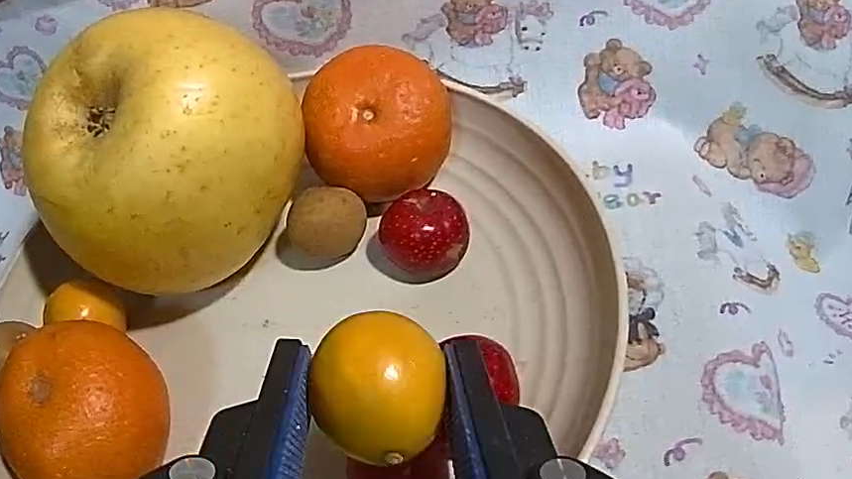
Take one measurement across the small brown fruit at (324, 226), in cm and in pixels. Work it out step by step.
Real span ≈ 2.3 cm
Opposite edges: (317, 258), (335, 186)
Span in pixels = √((335 − 317)² + (258 − 186)²) = 74 px
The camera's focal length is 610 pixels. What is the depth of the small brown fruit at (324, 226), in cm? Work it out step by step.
Distance = focal length × real span ÷ span in pixels = 610 × 2.3 ÷ 74 = 19.0 cm
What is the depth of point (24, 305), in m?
0.181
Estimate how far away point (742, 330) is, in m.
0.149
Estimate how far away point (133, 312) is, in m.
0.188
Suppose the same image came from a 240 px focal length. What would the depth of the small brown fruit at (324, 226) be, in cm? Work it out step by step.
Distance = focal length × real span ÷ span in pixels = 240 × 2.3 ÷ 74 = 7.5 cm
